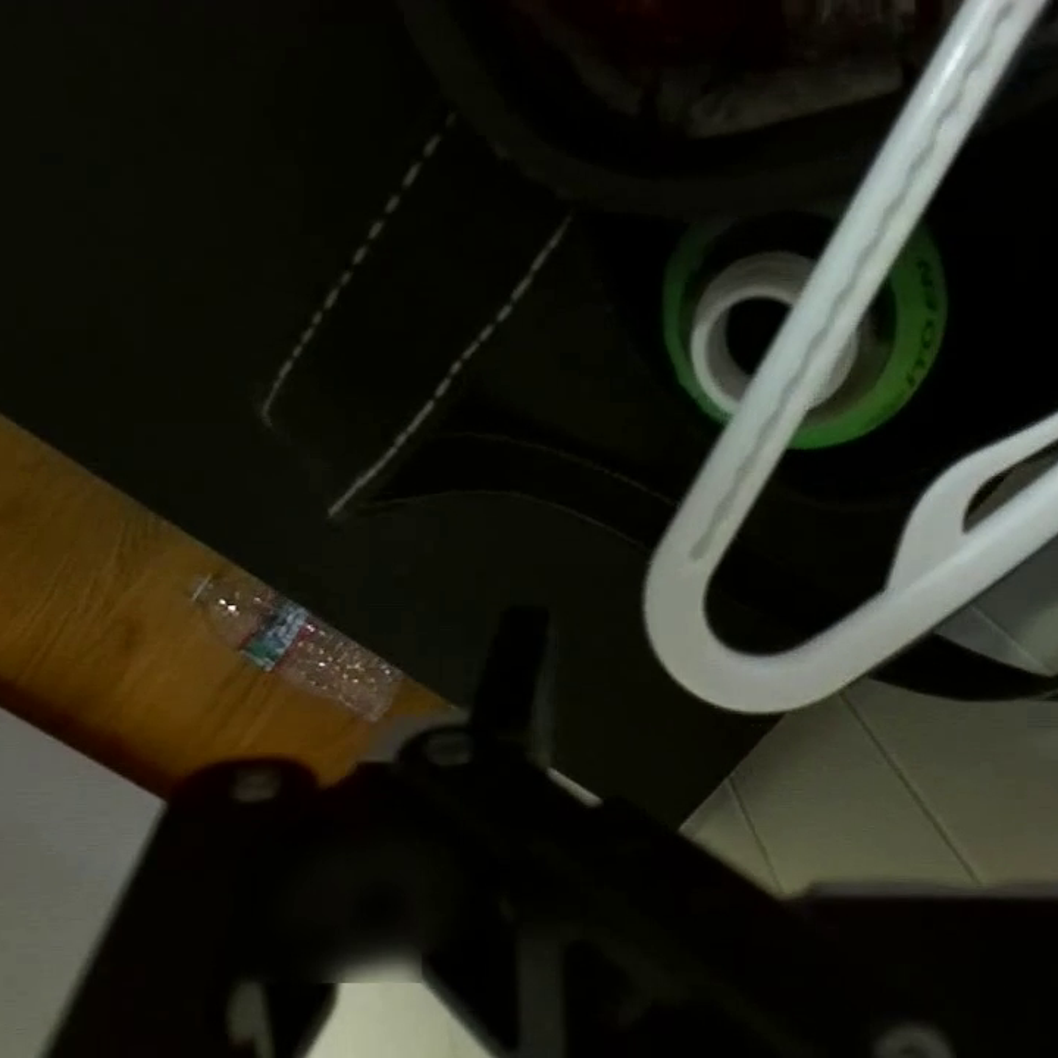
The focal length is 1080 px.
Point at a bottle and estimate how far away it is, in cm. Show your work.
Location: (257, 619)
Edges: (196, 587), (390, 701)
Span in the image = √((390 − 196)² + (701 − 587)²) = 225 px
True span ≈ 19.8 cm
Depth = focal length × true span ÷ span in the image = 1080 × 19.8 ÷ 225 = 95.0 cm
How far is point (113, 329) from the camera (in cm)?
43.8
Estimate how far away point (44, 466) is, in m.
0.891
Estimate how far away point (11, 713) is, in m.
0.901
